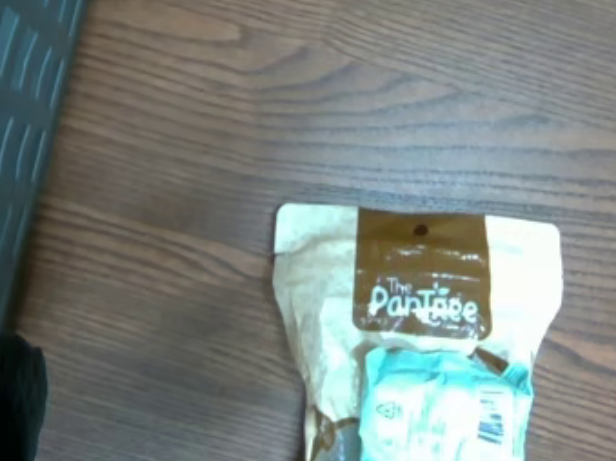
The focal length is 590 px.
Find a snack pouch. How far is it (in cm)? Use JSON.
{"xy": [418, 294], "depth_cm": 29.6}
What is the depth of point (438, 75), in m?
0.347
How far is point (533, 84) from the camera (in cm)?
34.9
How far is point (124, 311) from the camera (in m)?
0.323
